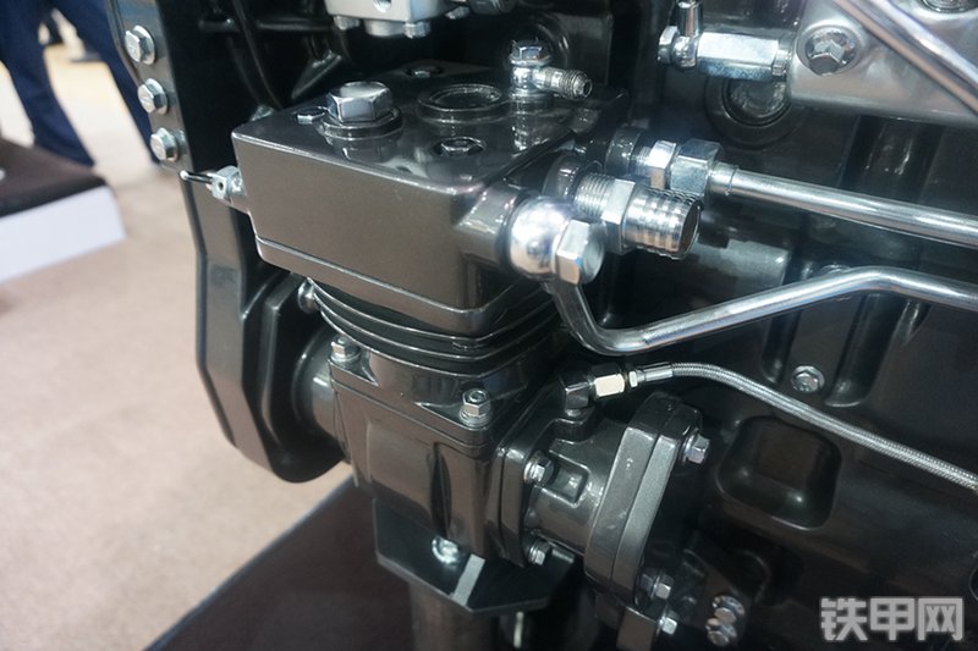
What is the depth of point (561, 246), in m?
0.247
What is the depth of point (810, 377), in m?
0.423
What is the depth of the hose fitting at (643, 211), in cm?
32.4
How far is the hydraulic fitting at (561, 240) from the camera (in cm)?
26.2
